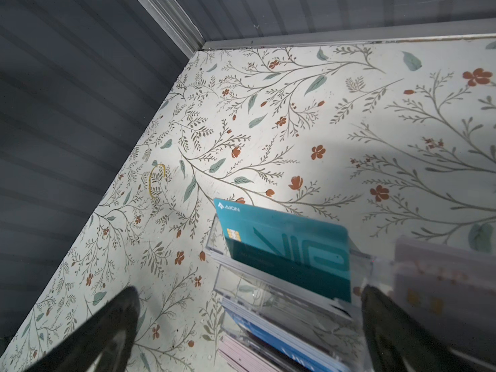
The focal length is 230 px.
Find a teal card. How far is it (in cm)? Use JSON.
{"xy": [291, 246], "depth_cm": 12.7}
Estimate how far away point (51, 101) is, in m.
0.423
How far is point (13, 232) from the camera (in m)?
0.437
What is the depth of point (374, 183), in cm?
20.7
